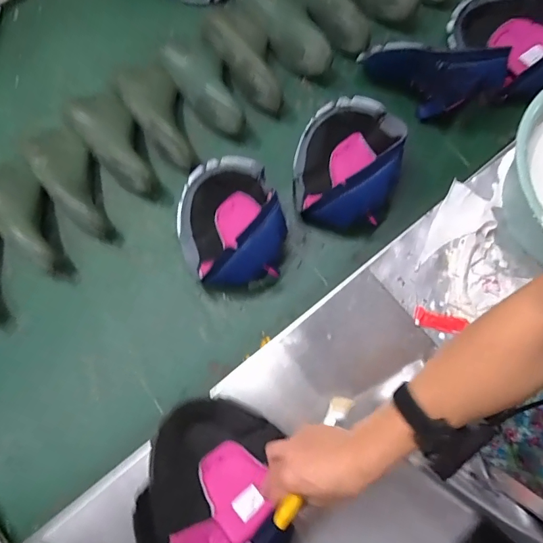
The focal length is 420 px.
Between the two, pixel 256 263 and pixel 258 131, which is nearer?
pixel 256 263

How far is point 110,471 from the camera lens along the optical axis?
1.872ft

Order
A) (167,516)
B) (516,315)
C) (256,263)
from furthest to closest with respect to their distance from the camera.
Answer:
(256,263)
(167,516)
(516,315)

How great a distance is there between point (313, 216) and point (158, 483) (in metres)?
0.425

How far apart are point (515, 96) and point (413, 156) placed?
0.207 meters

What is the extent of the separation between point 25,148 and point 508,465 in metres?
0.894

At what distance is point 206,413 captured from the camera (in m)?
0.557

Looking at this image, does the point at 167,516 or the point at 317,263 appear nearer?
the point at 167,516

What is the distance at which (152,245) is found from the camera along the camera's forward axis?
2.149 feet

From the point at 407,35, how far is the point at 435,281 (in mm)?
444

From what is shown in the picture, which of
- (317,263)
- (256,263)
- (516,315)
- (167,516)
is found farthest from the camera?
(317,263)

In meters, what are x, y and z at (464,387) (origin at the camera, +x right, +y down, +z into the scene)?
(0.162, 0.098, 0.352)

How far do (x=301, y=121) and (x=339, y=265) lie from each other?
0.819 ft

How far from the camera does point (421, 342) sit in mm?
596

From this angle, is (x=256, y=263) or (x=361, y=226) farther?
(x=361, y=226)

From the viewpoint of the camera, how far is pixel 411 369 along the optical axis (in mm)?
585

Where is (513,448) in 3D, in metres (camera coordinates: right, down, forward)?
(0.364, 0.265, 0.628)

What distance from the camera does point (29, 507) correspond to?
566 millimetres

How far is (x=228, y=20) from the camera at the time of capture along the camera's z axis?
26.58 inches

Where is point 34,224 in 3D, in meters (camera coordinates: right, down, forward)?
(-0.358, -0.071, 0.632)

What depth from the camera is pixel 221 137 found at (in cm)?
70.6

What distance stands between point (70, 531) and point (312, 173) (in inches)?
24.47

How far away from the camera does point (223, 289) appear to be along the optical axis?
2.072 feet
